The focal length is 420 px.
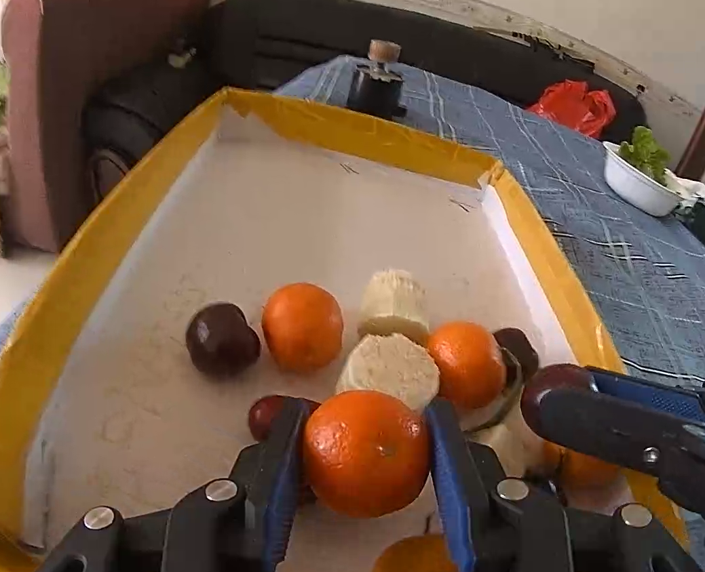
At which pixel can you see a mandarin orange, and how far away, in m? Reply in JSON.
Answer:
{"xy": [366, 452], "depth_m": 0.098}

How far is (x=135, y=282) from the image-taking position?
180 mm

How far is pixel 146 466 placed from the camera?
12.2 cm

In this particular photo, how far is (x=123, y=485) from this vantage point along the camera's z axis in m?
0.114

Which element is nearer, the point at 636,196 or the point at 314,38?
the point at 636,196

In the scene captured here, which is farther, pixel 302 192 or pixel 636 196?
pixel 636 196

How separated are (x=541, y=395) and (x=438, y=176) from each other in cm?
25.1

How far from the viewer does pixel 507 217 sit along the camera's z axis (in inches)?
11.63

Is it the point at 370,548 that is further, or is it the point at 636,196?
the point at 636,196

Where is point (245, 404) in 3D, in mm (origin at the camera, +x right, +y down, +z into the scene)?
(-41, 45, 152)

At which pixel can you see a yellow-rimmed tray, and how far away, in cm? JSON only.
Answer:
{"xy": [112, 224], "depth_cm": 16.2}

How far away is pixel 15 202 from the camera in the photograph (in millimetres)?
1076

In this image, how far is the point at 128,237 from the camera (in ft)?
0.593

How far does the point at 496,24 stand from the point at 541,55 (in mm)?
240

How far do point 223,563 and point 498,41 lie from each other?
1.773 m

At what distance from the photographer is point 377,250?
0.250 m

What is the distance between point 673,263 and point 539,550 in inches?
18.02

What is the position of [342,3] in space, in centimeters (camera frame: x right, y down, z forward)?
(-5.0, -111.2, 136.5)

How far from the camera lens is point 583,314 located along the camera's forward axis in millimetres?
194
